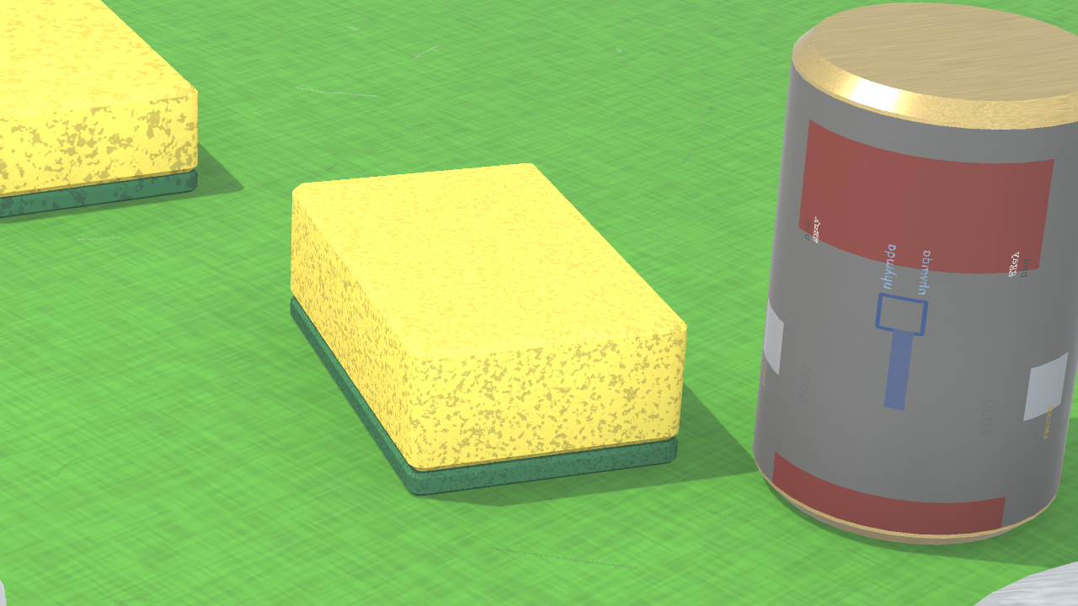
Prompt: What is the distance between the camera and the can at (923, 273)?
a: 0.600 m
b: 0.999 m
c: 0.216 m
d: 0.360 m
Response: a

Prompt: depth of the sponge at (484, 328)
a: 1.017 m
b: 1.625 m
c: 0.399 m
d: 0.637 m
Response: d

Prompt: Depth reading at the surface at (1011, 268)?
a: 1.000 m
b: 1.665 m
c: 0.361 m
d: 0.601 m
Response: d

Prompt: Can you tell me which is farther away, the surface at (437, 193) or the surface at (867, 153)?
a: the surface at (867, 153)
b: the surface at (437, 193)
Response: b

